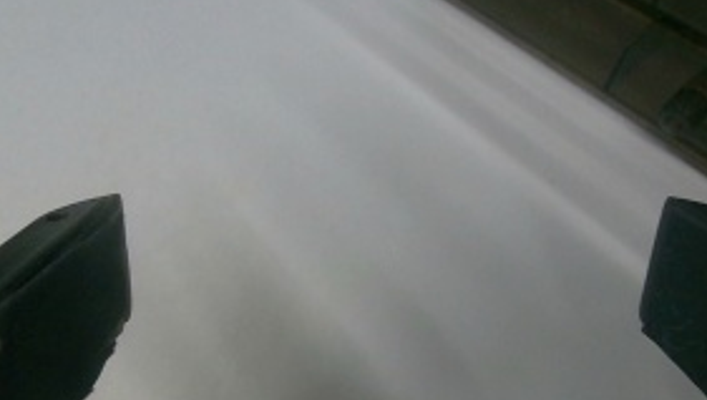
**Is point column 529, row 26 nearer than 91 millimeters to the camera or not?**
no

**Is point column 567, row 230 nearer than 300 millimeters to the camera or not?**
yes

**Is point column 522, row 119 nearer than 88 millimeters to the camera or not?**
no

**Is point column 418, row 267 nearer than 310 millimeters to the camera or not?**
yes

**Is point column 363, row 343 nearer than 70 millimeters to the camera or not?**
no

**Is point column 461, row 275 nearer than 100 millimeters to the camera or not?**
no

